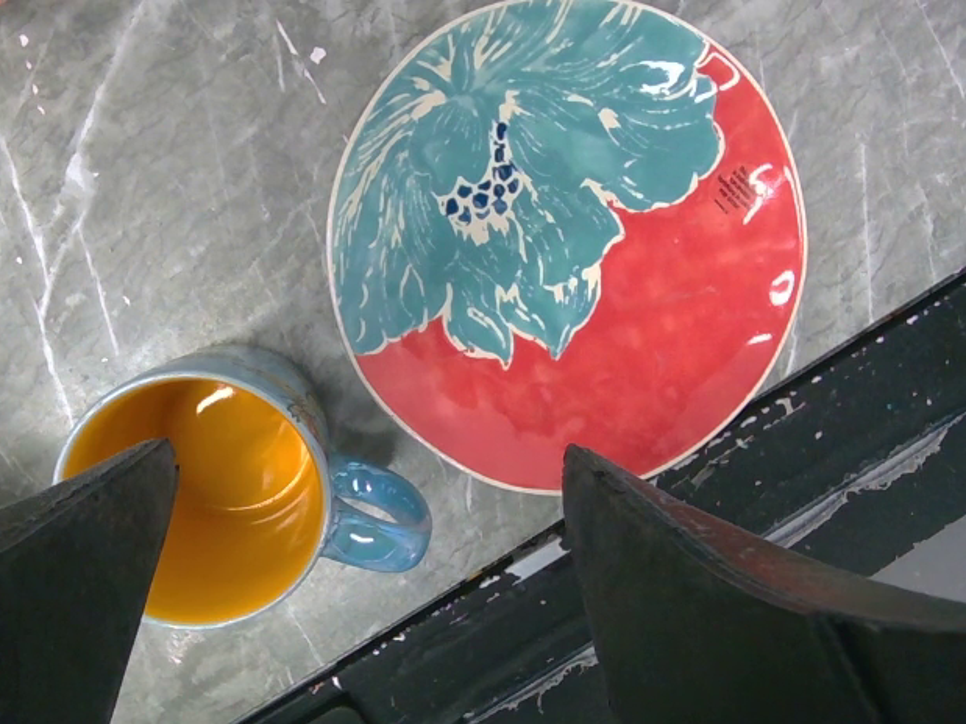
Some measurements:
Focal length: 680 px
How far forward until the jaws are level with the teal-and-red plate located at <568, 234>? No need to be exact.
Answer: About 6 in, forward only.
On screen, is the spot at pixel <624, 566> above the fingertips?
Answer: No.
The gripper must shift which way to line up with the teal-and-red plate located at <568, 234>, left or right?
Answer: Should be right.
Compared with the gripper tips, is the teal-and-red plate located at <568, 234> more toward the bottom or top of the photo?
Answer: The teal-and-red plate located at <568, 234> is nearer the top of the photo than the gripper tips.
